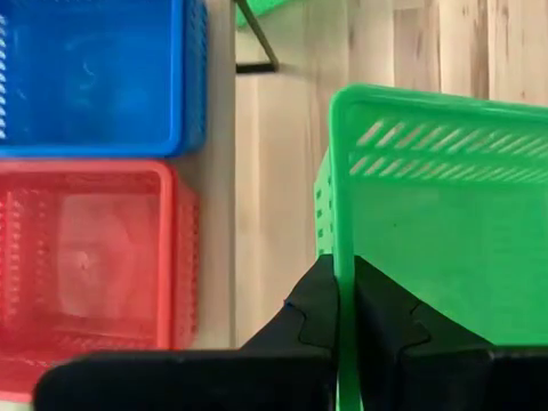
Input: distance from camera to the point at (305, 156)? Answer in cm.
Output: 36.2 cm
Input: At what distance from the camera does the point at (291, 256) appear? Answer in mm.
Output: 365 mm
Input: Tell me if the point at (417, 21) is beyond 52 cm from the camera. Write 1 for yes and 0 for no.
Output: 0
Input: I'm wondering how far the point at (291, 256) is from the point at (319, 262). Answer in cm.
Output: 26.9 cm
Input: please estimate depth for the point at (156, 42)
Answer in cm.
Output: 37.1 cm
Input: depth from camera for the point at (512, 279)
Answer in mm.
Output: 166 mm
